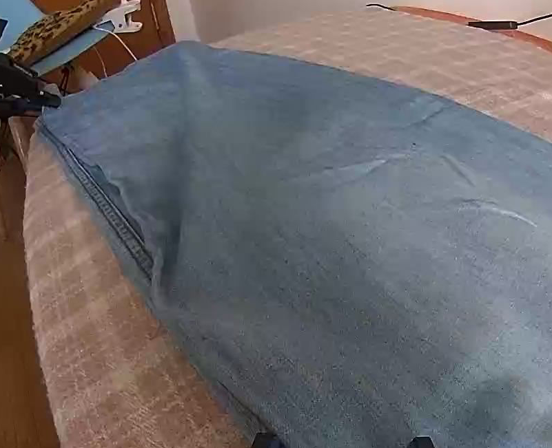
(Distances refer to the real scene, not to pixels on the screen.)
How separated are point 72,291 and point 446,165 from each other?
0.679 ft

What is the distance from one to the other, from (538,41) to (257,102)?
0.402m

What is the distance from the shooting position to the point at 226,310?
0.543 feet

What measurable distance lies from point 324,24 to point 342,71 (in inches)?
10.62

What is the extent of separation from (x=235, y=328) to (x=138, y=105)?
31.1 centimetres

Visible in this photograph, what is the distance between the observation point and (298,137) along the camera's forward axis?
262 millimetres

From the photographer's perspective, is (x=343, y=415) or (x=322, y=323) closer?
(x=343, y=415)

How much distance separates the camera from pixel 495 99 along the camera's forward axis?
0.293 m

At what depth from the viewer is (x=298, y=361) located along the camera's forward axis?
14.1 centimetres

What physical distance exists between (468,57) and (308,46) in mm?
179

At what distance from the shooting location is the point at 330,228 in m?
0.189

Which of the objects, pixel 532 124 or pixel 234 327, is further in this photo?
pixel 532 124

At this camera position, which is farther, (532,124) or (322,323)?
(532,124)

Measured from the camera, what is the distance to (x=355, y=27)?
20.88 inches

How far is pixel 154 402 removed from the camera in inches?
5.66

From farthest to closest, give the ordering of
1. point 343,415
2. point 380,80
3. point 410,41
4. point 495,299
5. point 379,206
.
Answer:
1. point 410,41
2. point 380,80
3. point 379,206
4. point 495,299
5. point 343,415

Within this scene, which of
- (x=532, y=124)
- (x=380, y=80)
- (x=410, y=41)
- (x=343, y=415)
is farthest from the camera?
(x=410, y=41)

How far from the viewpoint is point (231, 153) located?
0.262 meters

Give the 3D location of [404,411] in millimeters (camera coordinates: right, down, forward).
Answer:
(40, 57, 118)

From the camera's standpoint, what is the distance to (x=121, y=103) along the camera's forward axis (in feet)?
1.377

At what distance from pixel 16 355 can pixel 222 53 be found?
710 mm

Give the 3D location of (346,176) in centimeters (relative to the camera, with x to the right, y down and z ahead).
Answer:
(3.6, -2.5, 21.8)

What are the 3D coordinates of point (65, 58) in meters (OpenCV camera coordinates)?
(-0.425, -0.356, 0.738)
